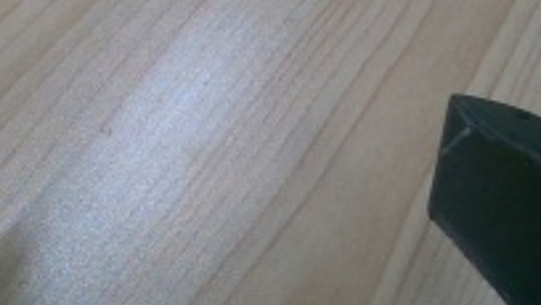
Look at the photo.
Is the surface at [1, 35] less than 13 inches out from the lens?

Yes.

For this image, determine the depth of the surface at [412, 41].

Roughly 154 millimeters.

